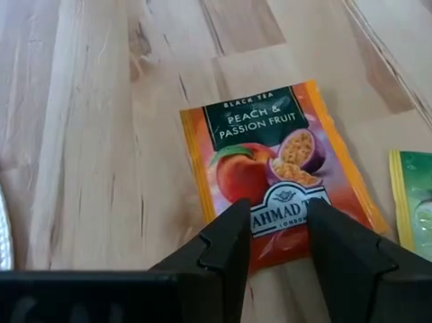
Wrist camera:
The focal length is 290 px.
The orange peach tea sachet at pixel [270, 171]: how do the jaws need to move on all three axes to get there?
Left by 0.2 inches / up by 0.8 inches / back by 0.3 inches
